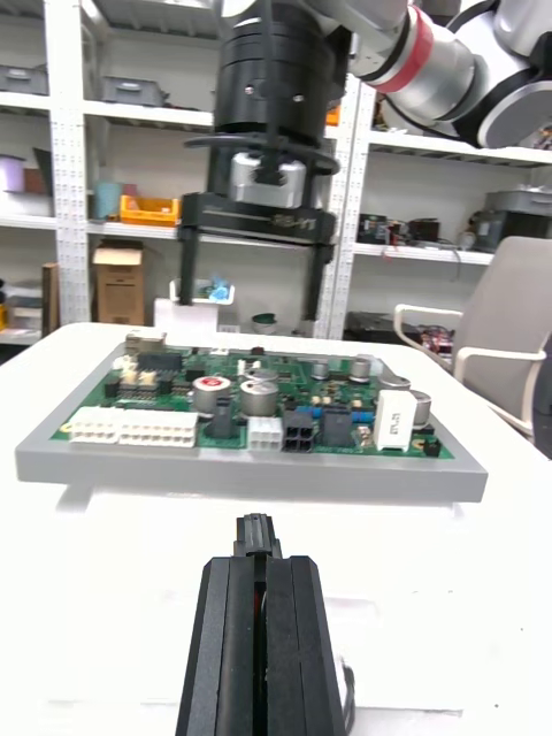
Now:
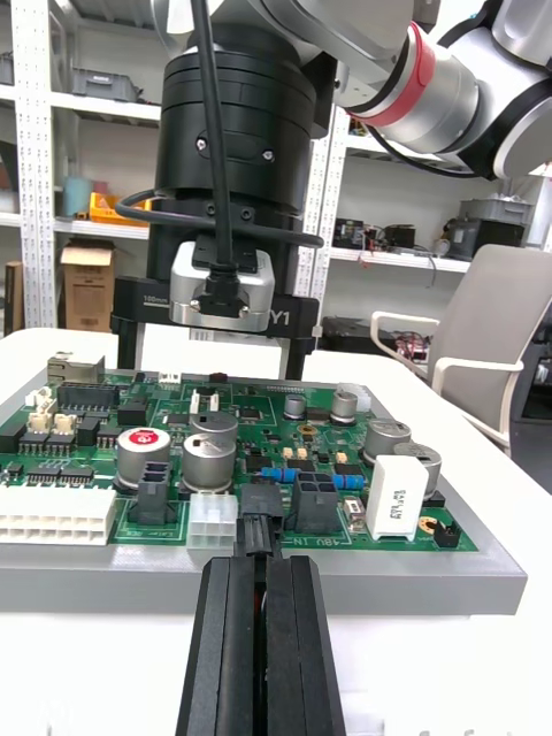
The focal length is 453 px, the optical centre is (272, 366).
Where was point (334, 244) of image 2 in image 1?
[357, 239]
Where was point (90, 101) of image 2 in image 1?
[120, 107]
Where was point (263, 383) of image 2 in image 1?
[295, 355]
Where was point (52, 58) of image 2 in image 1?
[84, 67]
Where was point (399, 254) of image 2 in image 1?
[423, 248]
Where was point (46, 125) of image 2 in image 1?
[79, 132]
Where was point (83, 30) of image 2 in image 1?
[112, 39]
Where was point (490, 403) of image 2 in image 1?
[512, 392]
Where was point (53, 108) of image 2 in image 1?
[85, 116]
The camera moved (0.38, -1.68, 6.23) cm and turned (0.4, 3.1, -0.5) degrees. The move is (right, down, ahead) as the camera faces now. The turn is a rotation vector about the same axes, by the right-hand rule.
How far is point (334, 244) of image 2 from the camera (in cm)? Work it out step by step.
Same point in image 1: (357, 239)
Lens distortion: small
With the camera's turn undone = (357, 239) rotated by (-0.4, -3.1, 0.5) degrees = (333, 244)
Shift in x = 333 - 334 = -1 px, too small to triangulate
Depth ~ 256.9 cm
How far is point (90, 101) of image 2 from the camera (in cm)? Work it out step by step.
Same point in image 1: (120, 107)
Lens distortion: small
With the camera's turn undone = (120, 107) rotated by (-0.4, -3.1, 0.5) degrees = (95, 105)
Shift in x = 95 - 90 = 5 px, too small to triangulate
Depth ~ 212.9 cm
